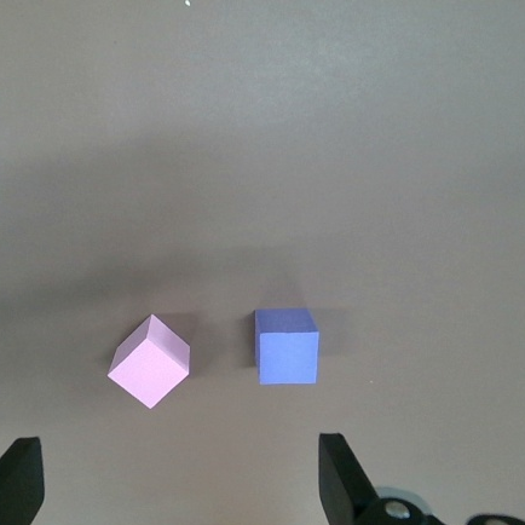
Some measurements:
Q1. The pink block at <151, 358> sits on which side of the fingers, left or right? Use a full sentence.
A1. In the photo, the pink block at <151, 358> is found to the left of the gripper.

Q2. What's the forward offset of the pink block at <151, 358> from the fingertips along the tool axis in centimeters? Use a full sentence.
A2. Projected onto the approach axis, the distance from the fingertips to the pink block at <151, 358> comes to 30.7 centimeters.

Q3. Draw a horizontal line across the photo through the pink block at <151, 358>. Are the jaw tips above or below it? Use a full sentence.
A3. The jaw tips appear below the pink block at <151, 358> in the photo.

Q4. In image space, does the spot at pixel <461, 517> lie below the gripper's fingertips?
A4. Yes.

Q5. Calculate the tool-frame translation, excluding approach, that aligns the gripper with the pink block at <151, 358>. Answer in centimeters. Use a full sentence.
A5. To center the pink block at <151, 358> on the tool axis, the gripper moves 4.7 centimeters to the left and 6.3 centimeters down.

